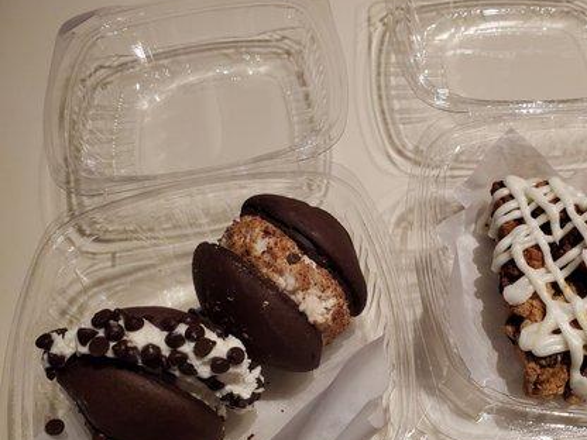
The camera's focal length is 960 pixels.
> For the log: distance between the white parchment paper liner at pixel x=491, y=308 and the chocolate whoopie pie at pixel x=153, y=380?
15 centimeters
> distance camera the chocolate whoopie pie at pixel x=153, y=380
38 centimeters
> How far into the scene is the white parchment paper liner at pixel x=491, y=308, counting from the camera?
43 centimeters
